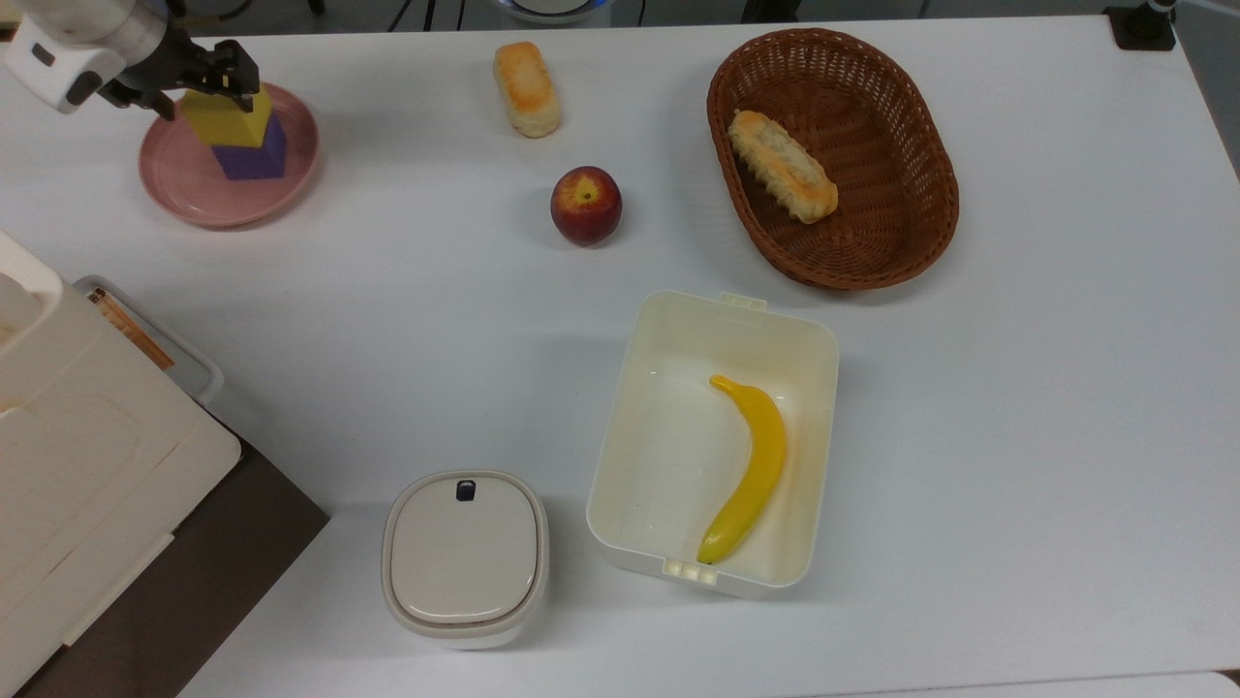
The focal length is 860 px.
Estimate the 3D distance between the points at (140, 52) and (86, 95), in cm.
5.5
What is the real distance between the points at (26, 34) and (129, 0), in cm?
9.3
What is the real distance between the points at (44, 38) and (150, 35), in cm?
7.5
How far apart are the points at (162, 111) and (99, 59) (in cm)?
18.9
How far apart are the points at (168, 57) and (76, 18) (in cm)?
10.1
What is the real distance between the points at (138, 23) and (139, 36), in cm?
1.2
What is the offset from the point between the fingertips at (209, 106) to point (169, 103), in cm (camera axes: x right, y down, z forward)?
-3.8, -0.1, -0.7
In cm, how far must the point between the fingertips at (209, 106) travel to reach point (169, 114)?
4.0
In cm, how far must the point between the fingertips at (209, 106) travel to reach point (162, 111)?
4.5
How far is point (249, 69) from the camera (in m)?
0.82
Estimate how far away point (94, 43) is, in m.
0.67
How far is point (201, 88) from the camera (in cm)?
81.5
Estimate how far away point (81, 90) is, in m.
0.69
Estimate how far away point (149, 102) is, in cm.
83.9
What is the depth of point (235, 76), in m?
0.81
